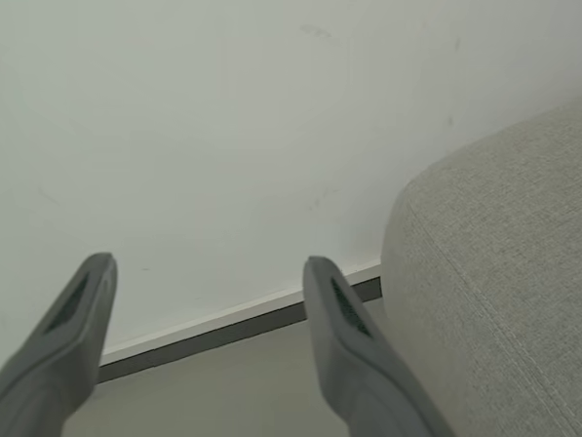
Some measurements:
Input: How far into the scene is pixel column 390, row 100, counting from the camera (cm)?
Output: Depth: 65.9 centimeters.
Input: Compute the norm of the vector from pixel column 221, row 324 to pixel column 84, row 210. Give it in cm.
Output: I'd say 29.4 centimeters.
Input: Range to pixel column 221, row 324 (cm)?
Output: Approximately 78.9 centimeters.
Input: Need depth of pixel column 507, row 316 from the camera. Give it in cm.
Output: The depth is 30.1 centimeters.
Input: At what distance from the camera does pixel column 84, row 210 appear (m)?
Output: Its depth is about 0.669 meters.
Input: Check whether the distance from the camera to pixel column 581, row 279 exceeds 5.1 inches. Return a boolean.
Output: true
